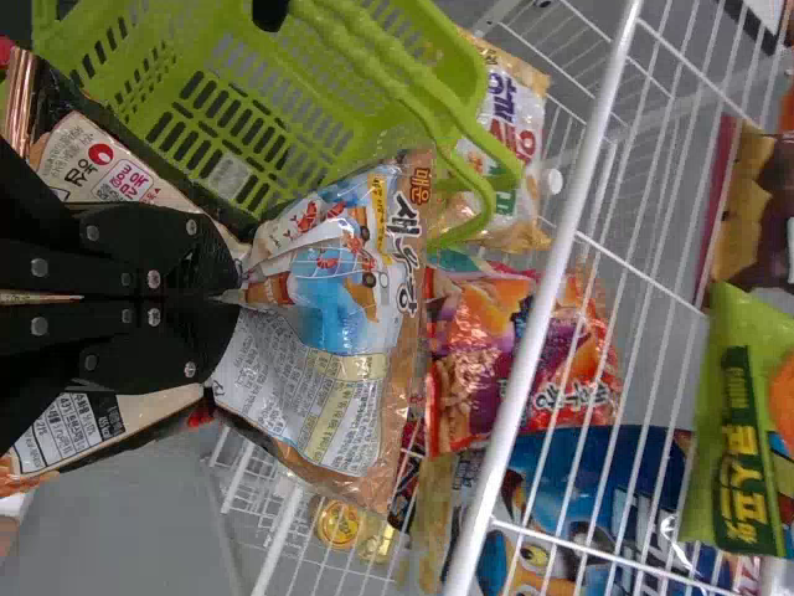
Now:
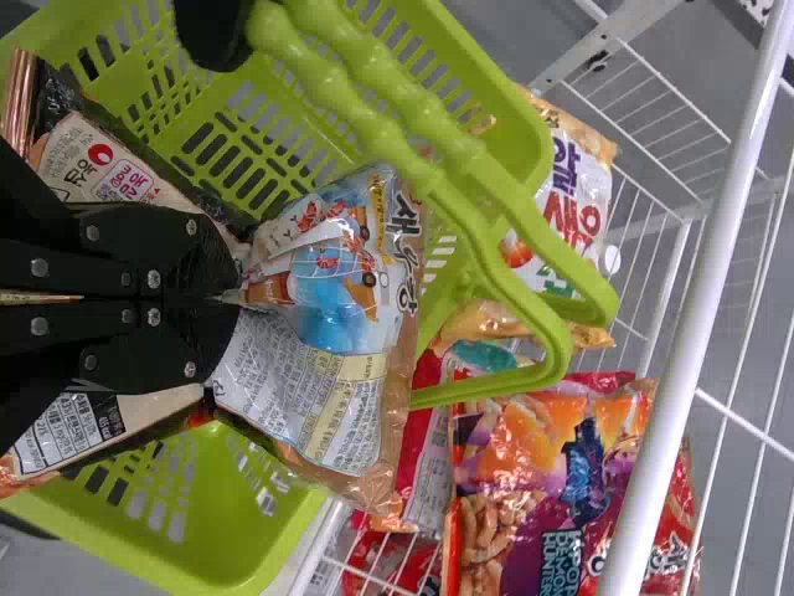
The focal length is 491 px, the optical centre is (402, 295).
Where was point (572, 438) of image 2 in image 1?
[517, 310]
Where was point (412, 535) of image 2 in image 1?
hidden
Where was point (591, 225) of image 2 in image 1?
[528, 146]
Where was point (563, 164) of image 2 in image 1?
[502, 95]
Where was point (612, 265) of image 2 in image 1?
[555, 185]
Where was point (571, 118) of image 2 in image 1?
[507, 55]
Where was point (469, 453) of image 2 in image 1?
[439, 327]
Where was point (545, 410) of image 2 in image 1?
[495, 289]
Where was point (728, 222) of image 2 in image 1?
[600, 123]
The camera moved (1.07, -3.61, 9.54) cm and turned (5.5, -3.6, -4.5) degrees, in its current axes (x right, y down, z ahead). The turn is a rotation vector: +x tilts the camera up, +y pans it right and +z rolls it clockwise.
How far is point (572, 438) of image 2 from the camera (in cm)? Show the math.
Same point in image 1: (517, 310)
Lens distortion: small
Corrected for the turn = (517, 310) rotated by (-5.5, 3.6, 4.5) degrees = (548, 369)
Shift in y = 369 - 438 = -69 px
Pixels from centre = 369 - 295 = 74 px
Depth = (focal length × move down - pixels from centre × move ahead) / shift = (491 × (-3.61) - 74 × 9.54) / (-69) = (-1772.51 - 705.96) / (-69) = -2478.47 / (-69) = 35.9 cm
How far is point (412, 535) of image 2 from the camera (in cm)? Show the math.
Same point in image 1: hidden, so can't triangulate
Depth by eye ≈ 43.3 cm
